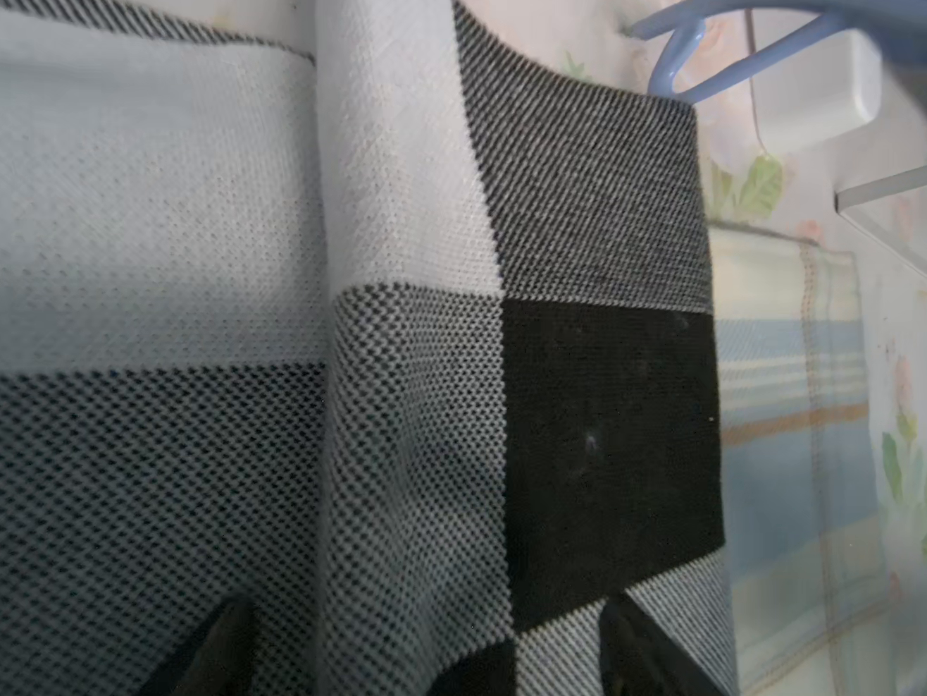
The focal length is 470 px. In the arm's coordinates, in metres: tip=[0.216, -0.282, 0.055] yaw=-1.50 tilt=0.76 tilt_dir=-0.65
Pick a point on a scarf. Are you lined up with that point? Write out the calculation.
Scarf: at (606, 429)
Spot straight below the gripper: (386, 570)
Error right in the image ≈ 0.068 m
Error up in the image ≈ 0.026 m
Image right, in the arm's axes = (cos(yaw), sin(yaw)) = (cos(-1.50), sin(-1.50)) = (0.071, -0.997)
Image up, in the arm's axes = (-sin(yaw), cos(yaw)) = (0.997, 0.071)
Move = error right × image right + error up × image up = 0.068 × (0.071, -0.997) + 0.026 × (0.997, 0.071) = (0.031, -0.066) m
New position = tip + move = (0.216, -0.282) + (0.031, -0.066) = (0.247, -0.348) m
Length of the move = √(0.031² + (-0.066)²) = 0.073 m
Lined up (within 0.02 m)? 0.073 ≥ 0.02, so no
